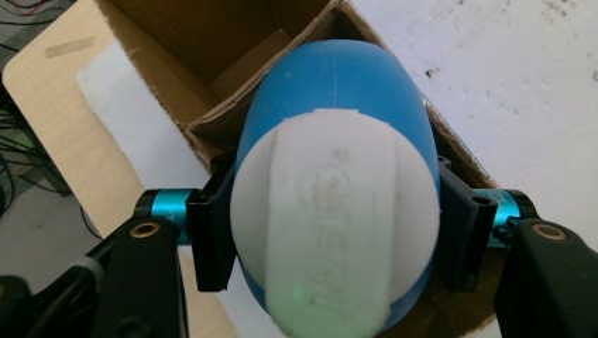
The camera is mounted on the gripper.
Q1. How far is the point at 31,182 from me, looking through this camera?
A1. 1153 millimetres

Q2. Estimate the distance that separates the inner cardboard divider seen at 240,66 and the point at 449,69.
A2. 203 millimetres

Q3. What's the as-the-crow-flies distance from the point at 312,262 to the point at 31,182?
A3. 1495 millimetres

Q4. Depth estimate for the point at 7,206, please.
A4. 1167 millimetres

